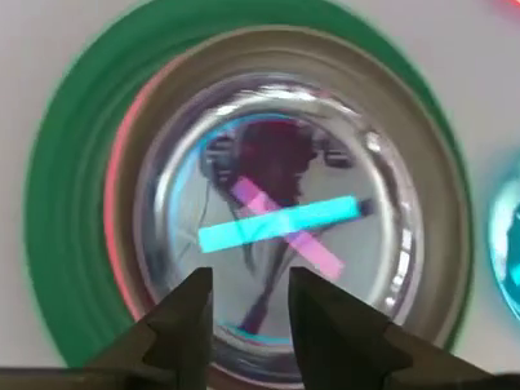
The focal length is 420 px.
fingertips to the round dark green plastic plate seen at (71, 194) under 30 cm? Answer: Yes
